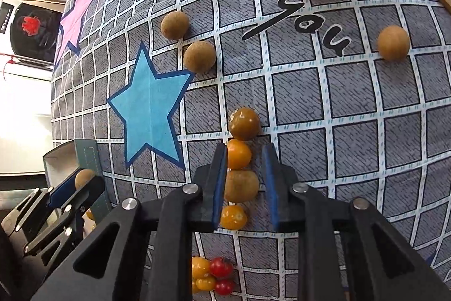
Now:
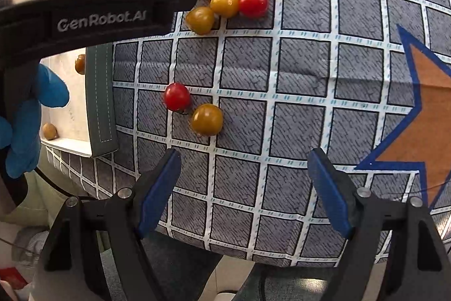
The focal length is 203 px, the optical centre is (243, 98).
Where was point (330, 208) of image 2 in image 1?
on the gripper
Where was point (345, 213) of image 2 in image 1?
on the gripper
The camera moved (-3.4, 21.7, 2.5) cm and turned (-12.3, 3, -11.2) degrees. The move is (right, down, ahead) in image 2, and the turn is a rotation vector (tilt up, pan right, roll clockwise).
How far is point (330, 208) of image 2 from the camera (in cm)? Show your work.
Match in image 1: it moves with the camera, so can't triangulate
Depth: about 7.3 cm
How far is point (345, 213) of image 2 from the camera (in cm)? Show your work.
Match in image 1: it moves with the camera, so can't triangulate
Depth: about 6.2 cm
